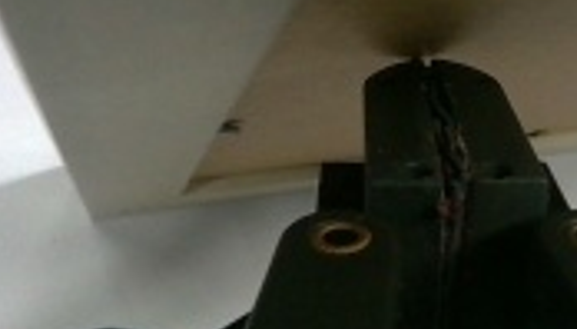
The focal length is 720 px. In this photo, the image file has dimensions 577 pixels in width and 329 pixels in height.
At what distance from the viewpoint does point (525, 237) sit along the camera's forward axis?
0.079 metres

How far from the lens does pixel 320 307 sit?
0.066 metres

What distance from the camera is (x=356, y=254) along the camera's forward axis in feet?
0.237

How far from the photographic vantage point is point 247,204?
216mm

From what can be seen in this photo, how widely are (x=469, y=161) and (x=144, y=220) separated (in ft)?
0.471

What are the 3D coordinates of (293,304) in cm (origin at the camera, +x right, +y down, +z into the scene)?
(0.1, 1.2, 6.6)

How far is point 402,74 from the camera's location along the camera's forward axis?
10.3cm

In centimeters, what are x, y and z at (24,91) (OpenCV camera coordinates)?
(-8.0, -2.3, 22.8)

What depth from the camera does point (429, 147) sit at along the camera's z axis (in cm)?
8.5

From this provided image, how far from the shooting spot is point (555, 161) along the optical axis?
0.236m

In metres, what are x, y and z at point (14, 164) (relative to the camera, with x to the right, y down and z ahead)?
(-0.077, -0.001, 0.214)

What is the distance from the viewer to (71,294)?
0.646 feet

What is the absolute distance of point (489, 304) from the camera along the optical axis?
0.082 metres
